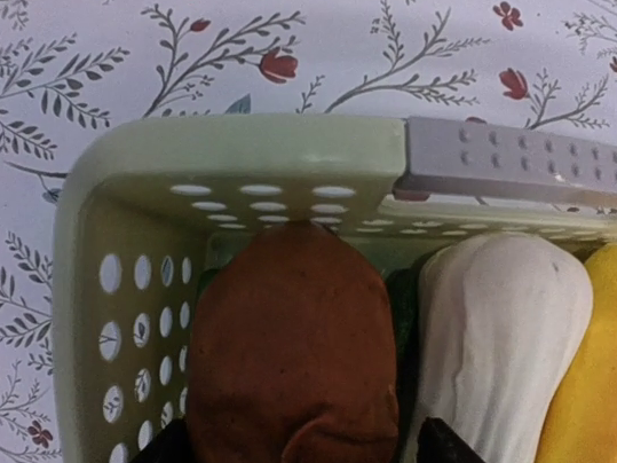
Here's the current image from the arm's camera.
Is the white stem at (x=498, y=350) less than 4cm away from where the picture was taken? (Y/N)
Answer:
N
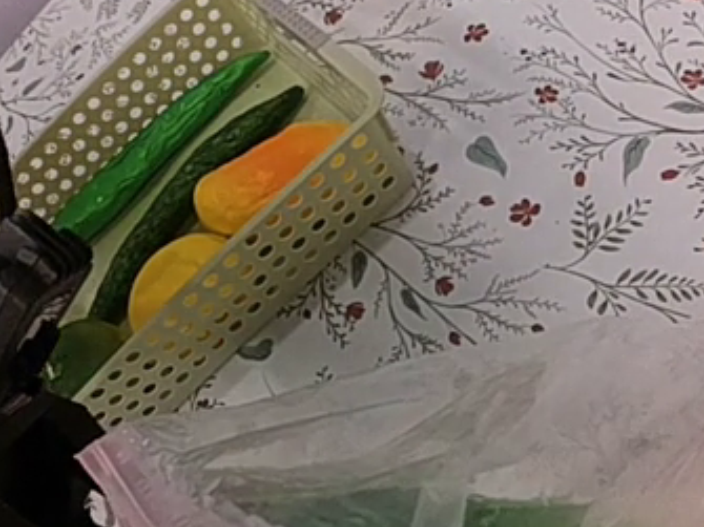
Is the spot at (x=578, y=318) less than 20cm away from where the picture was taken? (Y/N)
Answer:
N
